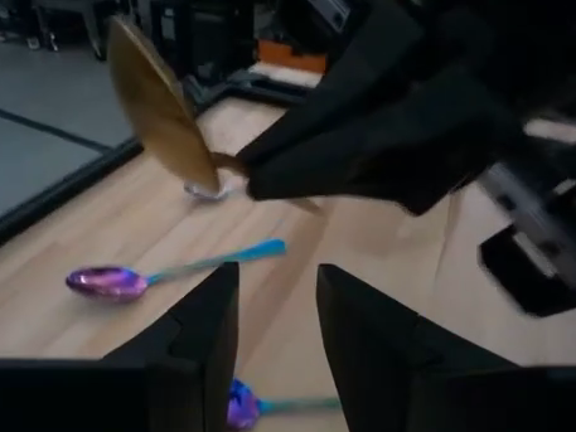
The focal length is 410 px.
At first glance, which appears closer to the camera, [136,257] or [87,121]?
[136,257]

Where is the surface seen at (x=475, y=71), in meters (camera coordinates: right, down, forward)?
(0.066, -0.052, 0.151)

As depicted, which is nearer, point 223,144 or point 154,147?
point 154,147

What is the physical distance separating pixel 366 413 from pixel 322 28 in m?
0.176

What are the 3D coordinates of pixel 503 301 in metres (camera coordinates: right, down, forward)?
(0.193, 0.077, 0.387)

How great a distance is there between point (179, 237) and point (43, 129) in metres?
2.366

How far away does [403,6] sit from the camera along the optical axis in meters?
0.154

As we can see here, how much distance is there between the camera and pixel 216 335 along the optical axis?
2.64 inches

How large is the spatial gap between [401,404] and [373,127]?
0.305 ft

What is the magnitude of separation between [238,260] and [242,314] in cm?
6.5

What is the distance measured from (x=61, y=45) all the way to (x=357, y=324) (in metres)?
4.240

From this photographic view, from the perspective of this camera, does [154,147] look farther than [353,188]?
No

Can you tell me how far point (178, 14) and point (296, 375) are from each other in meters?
2.961

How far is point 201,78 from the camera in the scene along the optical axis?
292.4 centimetres

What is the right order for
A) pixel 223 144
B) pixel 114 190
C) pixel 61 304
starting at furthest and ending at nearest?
pixel 223 144 → pixel 114 190 → pixel 61 304

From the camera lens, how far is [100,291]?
32.7 cm

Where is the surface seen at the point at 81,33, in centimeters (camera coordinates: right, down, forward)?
(-185.0, -163.8, 346.2)

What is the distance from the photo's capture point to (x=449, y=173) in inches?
5.94

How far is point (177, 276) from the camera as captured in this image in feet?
1.226

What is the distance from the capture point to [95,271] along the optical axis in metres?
0.334

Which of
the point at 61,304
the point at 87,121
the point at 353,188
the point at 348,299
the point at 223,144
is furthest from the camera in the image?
the point at 87,121

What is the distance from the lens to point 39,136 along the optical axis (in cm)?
221.9

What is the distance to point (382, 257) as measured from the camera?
42.0 cm
